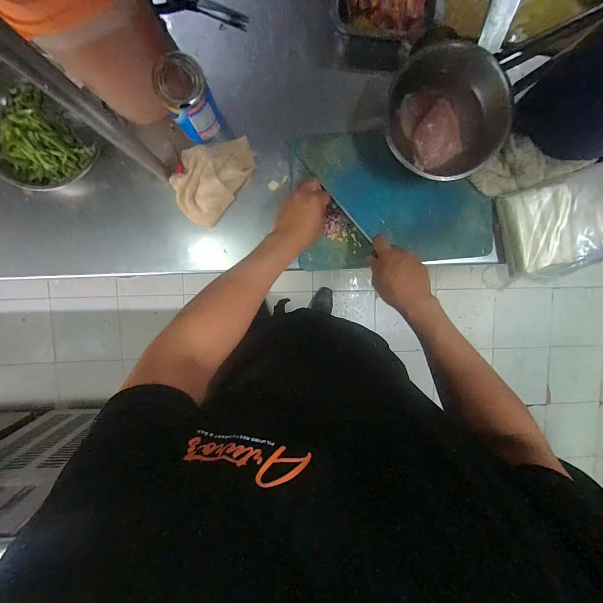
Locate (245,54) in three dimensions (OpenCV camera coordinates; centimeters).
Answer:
(-9.9, -43.3, 51.1)

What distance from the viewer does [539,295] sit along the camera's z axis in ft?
4.384

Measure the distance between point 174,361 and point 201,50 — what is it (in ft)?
1.746

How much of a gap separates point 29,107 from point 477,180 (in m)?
0.755

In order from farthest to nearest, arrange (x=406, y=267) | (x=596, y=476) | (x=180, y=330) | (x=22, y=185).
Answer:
1. (x=596, y=476)
2. (x=22, y=185)
3. (x=406, y=267)
4. (x=180, y=330)

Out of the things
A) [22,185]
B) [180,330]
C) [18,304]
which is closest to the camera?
[180,330]

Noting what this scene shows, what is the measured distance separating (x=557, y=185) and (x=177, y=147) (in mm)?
652

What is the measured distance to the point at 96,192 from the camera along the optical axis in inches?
20.68

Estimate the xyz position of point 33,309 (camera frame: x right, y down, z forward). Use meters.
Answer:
(-1.161, 0.035, 1.262)

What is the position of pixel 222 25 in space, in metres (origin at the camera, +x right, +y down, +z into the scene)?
(-0.135, -0.473, 0.500)

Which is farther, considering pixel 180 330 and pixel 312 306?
pixel 312 306

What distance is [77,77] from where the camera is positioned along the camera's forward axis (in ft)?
1.349

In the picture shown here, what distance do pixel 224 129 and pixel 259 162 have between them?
0.078 m

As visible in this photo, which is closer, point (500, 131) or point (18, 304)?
point (500, 131)

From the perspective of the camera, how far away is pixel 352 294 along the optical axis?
133.7 cm

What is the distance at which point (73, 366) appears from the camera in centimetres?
126.0

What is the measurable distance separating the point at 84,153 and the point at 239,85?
0.292m

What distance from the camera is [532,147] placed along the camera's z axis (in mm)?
502

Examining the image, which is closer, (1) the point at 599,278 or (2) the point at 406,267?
(2) the point at 406,267

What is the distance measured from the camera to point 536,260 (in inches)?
20.11

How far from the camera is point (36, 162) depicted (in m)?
0.483

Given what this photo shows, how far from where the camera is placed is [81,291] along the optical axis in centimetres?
125.1

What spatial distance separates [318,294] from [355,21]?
3.032ft
